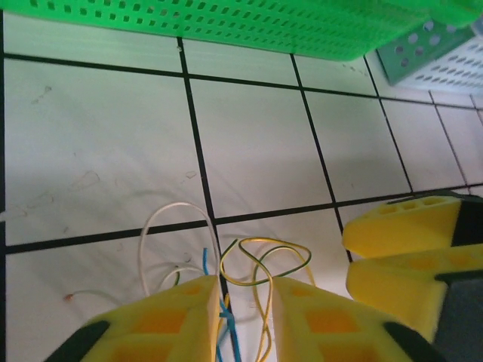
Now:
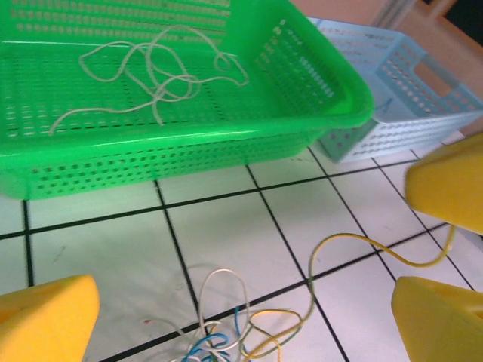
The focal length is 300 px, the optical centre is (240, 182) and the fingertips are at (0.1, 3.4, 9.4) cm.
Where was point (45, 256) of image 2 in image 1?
[23, 93]
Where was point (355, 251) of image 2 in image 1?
[390, 186]
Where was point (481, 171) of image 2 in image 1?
out of view
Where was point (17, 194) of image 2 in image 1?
out of view
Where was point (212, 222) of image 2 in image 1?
[241, 110]
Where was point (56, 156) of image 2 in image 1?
out of view
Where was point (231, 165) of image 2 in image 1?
[275, 49]
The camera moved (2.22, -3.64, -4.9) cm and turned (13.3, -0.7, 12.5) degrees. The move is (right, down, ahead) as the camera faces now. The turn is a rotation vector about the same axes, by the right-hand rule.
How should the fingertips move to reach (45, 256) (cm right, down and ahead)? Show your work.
Match in image 1: (23, 93)
Lens distortion: small
Corrected for the turn = (23, 93) rotated by (-13.3, 0.7, -12.5) degrees = (27, 211)
Parallax in y = 211 − 256 = -45 px
Pixels from centre = 211 − 182 = 29 px
Depth = (focal length × move down − pixels from centre × move ahead) / parallax = (300 × (-3.64) − 29 × (-4.9)) / (-45) = (-1092 − (-142.1)) / (-45) = -949.9 / (-45) = 21.1 cm
Right of the camera ≈ -13.9 cm
Down from the camera ≈ 5.2 cm
From the fingertips = (right, down, depth) − fingertips = (-13.9, 5.2, 21.1) − (0.1, 3.4, 9.4) = (-14.0, 1.8, 11.7) cm
Between the fingers? no
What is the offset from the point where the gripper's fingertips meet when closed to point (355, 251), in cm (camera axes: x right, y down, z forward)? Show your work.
Match in image 1: (390, 186)
Lens distortion: small
Corrected for the turn = (390, 186) rotated by (-13.3, 0.7, -12.5) degrees = (402, 222)
Parallax in x = 402 − 355 = 47 px
Pixels from centre = 402 − 240 = 162 px
Depth = (focal length × move right − pixels from centre × move ahead) / parallax = (300 × 2.22 − 162 × (-4.9)) / 47 = (666 − (-793.8)) / 47 = 1459.8 / 47 = 31.1 cm
Right of the camera = (x − centre x) × depth / focal length = (355 − 240) × 31.1 / 300 = 11.9 cm
Down from the camera = (y − centre y) × depth / focal length = (251 − 182) × 31.1 / 300 = 7.2 cm
From the fingertips = (right, down, depth) − fingertips = (11.9, 7.2, 31.1) − (0.1, 3.4, 9.4) = (11.8, 3.8, 21.7) cm
Between the fingers? no
